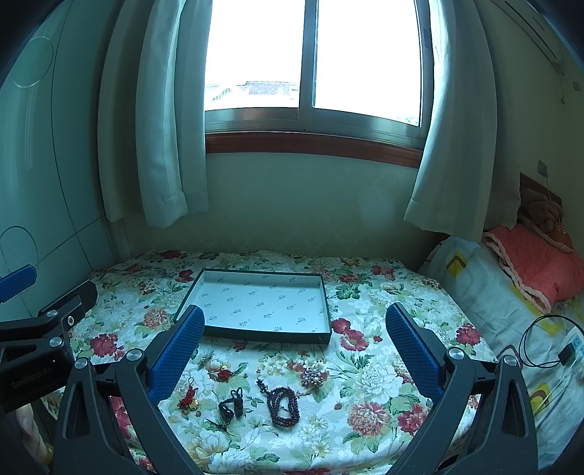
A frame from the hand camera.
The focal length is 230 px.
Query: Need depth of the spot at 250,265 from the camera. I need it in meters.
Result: 0.685m
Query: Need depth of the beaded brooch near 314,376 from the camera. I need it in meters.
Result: 0.351m
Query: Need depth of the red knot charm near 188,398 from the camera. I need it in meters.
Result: 0.277m
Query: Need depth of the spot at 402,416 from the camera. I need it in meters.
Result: 0.260m
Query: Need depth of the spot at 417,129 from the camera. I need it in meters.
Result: 0.759m
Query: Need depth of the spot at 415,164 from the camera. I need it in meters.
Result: 0.717m
